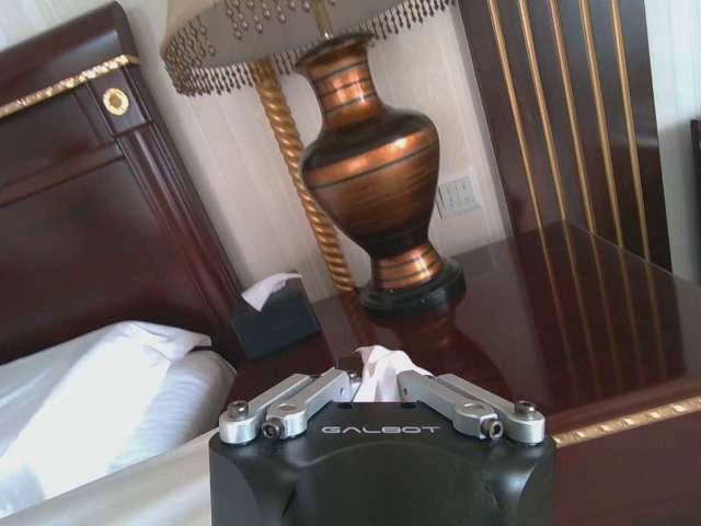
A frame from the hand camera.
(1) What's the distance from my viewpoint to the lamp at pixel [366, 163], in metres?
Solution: About 0.61 metres
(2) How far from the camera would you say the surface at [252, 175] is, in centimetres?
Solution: About 92 centimetres
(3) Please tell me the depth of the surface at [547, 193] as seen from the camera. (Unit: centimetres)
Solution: About 88 centimetres
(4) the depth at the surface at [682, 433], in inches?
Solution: About 17 inches
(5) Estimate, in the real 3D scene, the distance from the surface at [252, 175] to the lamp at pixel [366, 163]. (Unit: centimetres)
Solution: About 39 centimetres
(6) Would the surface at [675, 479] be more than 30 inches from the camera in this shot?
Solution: No
